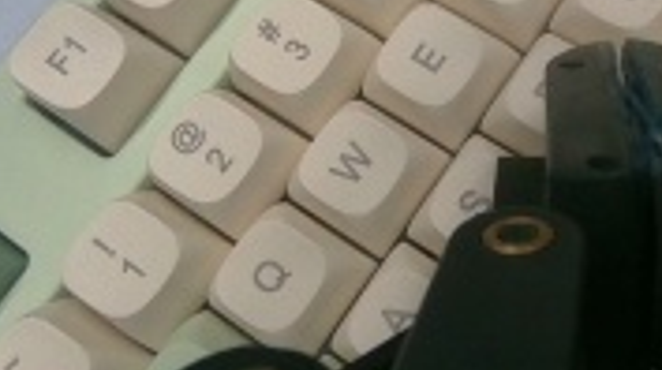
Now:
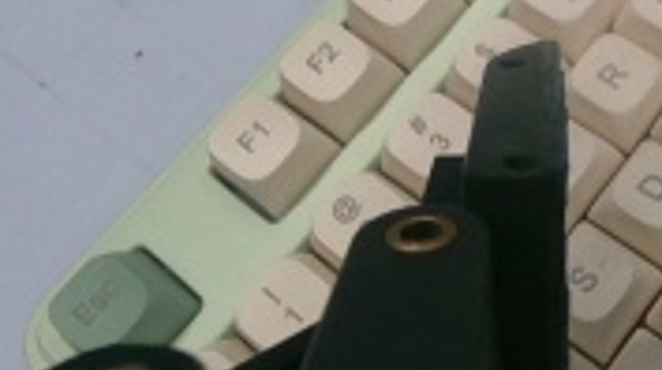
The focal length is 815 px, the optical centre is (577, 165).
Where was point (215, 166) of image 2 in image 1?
[26, 93]
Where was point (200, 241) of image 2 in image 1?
[19, 184]
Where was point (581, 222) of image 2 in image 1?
[473, 136]
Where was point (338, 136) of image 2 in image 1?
[179, 49]
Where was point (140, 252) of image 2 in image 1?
out of view
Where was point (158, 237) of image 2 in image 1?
out of view
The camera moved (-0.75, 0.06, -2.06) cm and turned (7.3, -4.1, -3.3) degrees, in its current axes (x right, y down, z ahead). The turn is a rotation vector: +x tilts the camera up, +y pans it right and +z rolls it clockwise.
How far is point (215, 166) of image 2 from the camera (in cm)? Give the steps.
Match in image 1: (26, 93)
Lens distortion: small
Without the rotation = (26, 93) rotated by (-7.3, 4.1, 3.3) degrees = (112, 169)
Shift in x = 112 - 215 = -103 px
Pixels from centre = 112 - 577 = -465 px
Depth = (focal length × move right - pixels from centre × move ahead) / shift = (815 × (-0.75) - (-465) × (-2.06)) / (-103) = (-611.25 - 957.9) / (-103) = -1569.15 / (-103) = 15.2 cm
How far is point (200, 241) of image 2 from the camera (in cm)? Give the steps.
Match in image 1: (19, 184)
Lens distortion: small
Without the rotation = (19, 184) rotated by (-7.3, 4.1, 3.3) degrees = (94, 256)
Shift in x = 94 - 200 = -106 px
Pixels from centre = 94 - 577 = -483 px
Depth = (focal length × move right - pixels from centre × move ahead) / shift = (815 × (-0.75) - (-483) × (-2.06)) / (-106) = (-611.25 - 994.98) / (-106) = -1606.23 / (-106) = 15.2 cm
